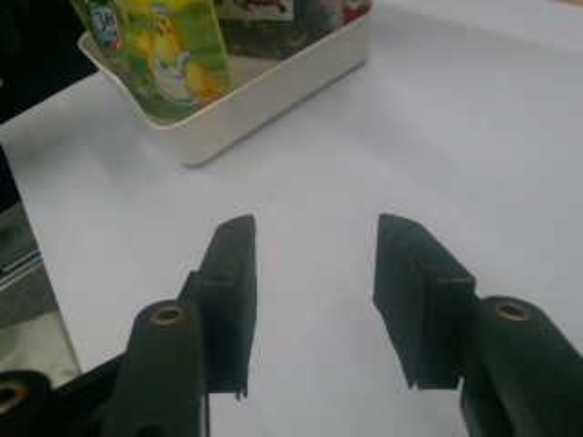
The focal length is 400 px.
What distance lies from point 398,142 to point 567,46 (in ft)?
0.578

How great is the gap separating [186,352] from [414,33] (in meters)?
0.417

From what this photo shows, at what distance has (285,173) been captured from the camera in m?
0.309

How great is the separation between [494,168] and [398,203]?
70mm

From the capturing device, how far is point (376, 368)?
0.203 metres

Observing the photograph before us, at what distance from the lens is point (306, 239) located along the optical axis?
265 mm

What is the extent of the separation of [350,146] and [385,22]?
195 millimetres

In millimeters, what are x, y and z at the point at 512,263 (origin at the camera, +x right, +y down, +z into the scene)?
(124, 25, 224)

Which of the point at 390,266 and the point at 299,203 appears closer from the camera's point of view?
the point at 390,266

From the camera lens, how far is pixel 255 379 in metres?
0.212

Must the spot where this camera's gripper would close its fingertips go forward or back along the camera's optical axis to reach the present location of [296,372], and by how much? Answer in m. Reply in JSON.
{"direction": "forward", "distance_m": 0.098}

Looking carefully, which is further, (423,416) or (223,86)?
(223,86)

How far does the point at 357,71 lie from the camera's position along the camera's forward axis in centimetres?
37.4

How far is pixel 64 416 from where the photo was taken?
0.059 m

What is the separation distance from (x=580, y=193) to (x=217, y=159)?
259 mm

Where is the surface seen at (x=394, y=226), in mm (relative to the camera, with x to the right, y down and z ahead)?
(25, 2, 95)

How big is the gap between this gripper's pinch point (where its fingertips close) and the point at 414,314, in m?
0.040

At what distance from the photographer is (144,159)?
361 millimetres

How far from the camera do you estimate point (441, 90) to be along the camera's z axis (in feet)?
1.090

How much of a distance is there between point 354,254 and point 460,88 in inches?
7.19

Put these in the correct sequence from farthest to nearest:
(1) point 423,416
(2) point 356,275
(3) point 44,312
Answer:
(3) point 44,312 > (2) point 356,275 > (1) point 423,416

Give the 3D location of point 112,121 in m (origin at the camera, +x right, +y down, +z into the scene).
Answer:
(-0.191, -0.104, 0.416)

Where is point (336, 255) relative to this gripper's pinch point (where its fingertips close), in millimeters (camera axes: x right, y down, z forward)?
(22, 15, 139)

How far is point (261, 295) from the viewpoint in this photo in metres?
0.245

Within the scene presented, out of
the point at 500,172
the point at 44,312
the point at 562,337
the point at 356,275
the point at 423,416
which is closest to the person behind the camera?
the point at 562,337

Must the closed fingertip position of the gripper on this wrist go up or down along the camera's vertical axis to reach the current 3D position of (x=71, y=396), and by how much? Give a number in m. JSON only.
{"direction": "down", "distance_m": 0.019}

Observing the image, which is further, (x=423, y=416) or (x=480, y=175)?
(x=480, y=175)
